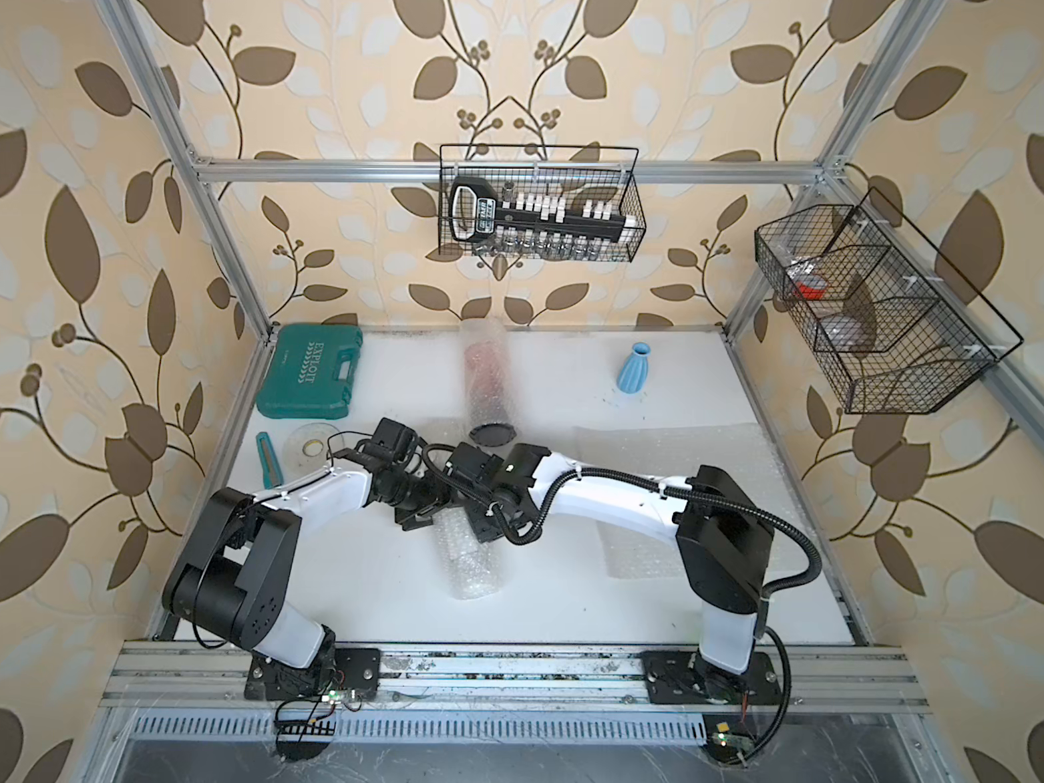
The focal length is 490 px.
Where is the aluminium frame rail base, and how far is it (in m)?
(438, 713), 0.726 m
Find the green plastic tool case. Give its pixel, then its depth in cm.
(310, 372), 108.0 cm
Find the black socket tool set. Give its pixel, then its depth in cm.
(527, 223), 86.2 cm
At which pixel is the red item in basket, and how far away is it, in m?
(800, 290), 0.827 m
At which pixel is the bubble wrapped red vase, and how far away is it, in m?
(486, 349), 1.059 m
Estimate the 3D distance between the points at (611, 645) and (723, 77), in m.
0.95
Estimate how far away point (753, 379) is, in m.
1.19
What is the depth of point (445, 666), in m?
0.77
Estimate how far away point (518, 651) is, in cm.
78.4
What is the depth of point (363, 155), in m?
0.93
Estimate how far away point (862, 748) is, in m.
0.70
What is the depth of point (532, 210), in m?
0.84
